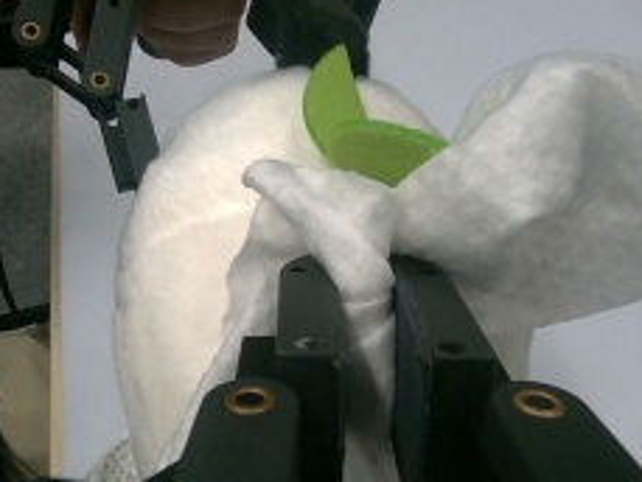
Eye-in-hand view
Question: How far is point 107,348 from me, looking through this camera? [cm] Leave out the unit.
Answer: 34.6

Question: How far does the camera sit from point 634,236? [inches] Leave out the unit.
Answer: 3.9

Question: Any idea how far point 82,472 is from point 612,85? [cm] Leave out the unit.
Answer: 30.4

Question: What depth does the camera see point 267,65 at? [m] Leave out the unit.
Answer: 0.498

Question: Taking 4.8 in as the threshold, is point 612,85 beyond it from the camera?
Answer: no

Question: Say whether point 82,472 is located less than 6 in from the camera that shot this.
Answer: no

